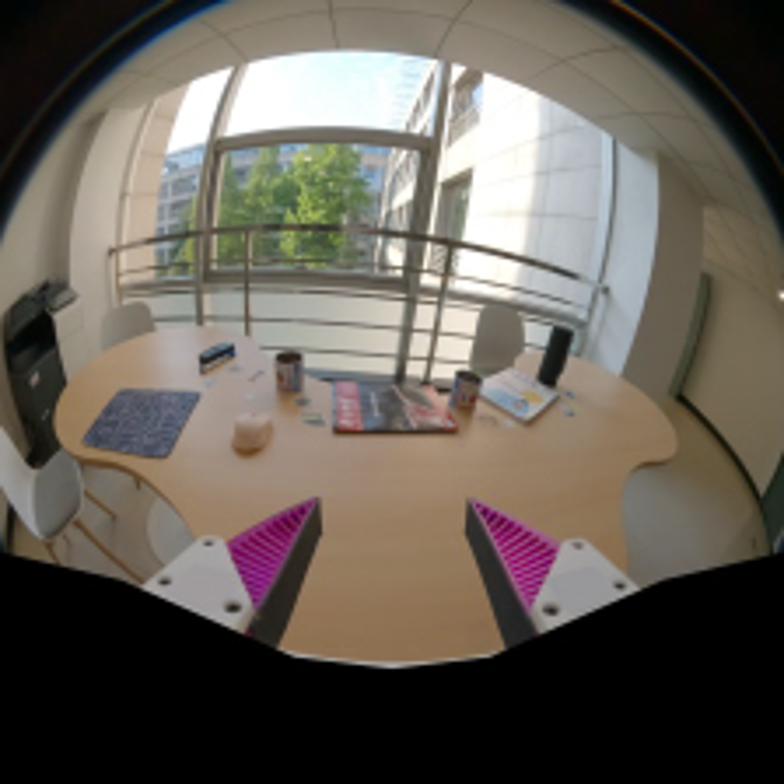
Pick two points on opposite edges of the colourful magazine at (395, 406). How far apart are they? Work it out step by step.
Actual size ≈ 26.5 cm
Endpoints: (334, 406), (442, 406)
Size in the image = 442 - 334 = 108 px
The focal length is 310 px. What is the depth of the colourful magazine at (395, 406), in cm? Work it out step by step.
Depth = focal length × actual size / size in the image = 310 × 26.5 / 108 = 76.1 cm
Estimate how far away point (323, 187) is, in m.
1.619
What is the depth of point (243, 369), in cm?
80.2
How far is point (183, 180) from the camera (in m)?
1.381
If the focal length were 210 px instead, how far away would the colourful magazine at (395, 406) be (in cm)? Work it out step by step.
Depth = focal length × actual size / size in the image = 210 × 26.5 / 108 = 51.5 cm
